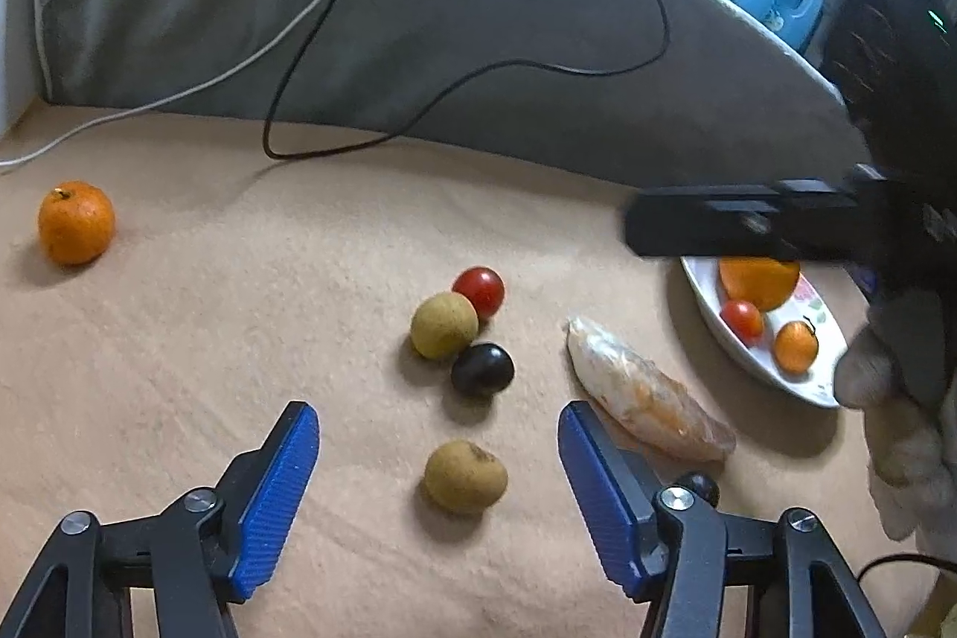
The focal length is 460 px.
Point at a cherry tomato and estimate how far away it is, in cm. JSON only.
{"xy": [478, 292], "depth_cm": 20.1}
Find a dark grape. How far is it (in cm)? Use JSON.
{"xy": [482, 369], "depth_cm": 17.3}
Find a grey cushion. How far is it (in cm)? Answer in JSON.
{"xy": [374, 4], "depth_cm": 24.2}
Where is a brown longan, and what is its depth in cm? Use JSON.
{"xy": [465, 477], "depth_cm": 13.8}
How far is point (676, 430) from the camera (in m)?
0.17
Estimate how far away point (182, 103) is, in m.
0.26
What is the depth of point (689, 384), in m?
0.22
